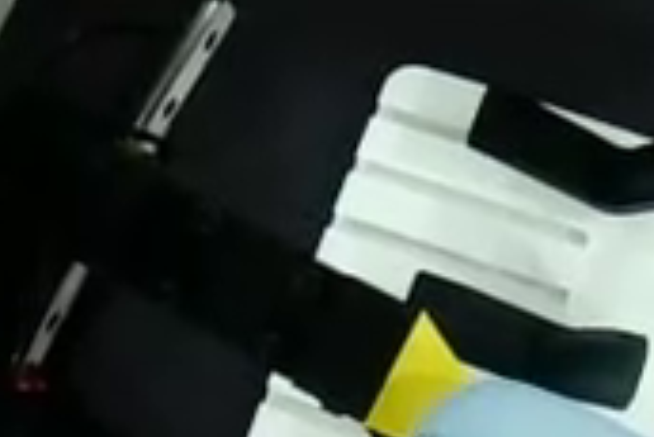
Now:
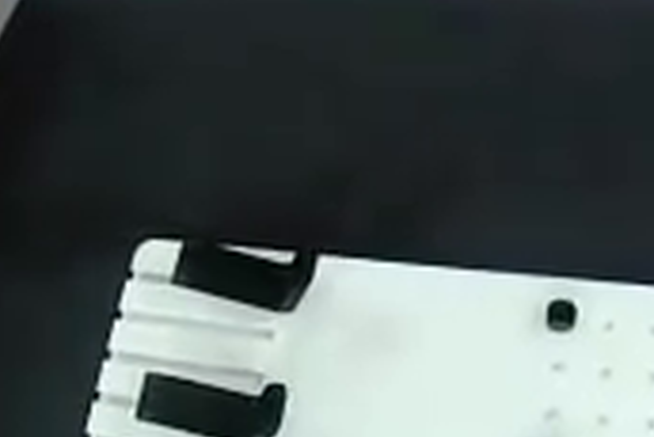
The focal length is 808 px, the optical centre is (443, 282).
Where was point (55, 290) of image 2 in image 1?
[255, 111]
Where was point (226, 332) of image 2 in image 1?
[518, 221]
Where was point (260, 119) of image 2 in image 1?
out of view
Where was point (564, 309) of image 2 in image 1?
out of view
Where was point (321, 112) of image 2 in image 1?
out of view
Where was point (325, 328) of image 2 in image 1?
out of view
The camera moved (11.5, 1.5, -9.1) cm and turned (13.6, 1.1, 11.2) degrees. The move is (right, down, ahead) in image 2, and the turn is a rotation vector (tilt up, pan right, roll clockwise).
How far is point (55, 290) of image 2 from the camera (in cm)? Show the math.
In image 1: (255, 111)
Lens distortion: too large to triangulate
Depth by eye ~ 36.5 cm
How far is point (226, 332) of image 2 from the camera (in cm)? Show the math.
In image 1: (518, 221)
Lens distortion: small
Without the rotation = (518, 221) rotated by (-13.6, -1.1, -11.2) degrees = (508, 401)
Parallax in x = 508 - 226 = 282 px
Pixels from centre = 508 - 443 = 65 px
Depth = (focal length * move right - pixels from centre * move ahead) / parallax = (808 * 11.5 - 65 * (-9.1)) / 282 = (9292 - (-591.5)) / 282 = 9883.5 / 282 = 35.0 cm
